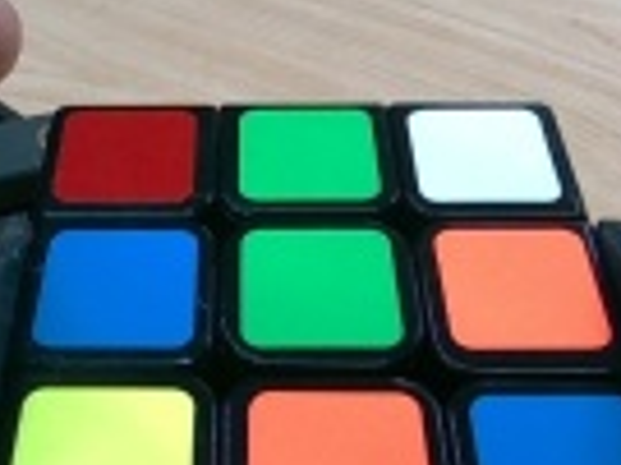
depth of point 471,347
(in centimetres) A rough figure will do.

9 cm

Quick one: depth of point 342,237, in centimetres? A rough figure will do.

9 cm

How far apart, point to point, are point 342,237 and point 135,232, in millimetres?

20 mm

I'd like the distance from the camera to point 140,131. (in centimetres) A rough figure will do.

10 cm

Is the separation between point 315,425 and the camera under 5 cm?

no

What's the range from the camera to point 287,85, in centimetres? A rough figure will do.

33 cm

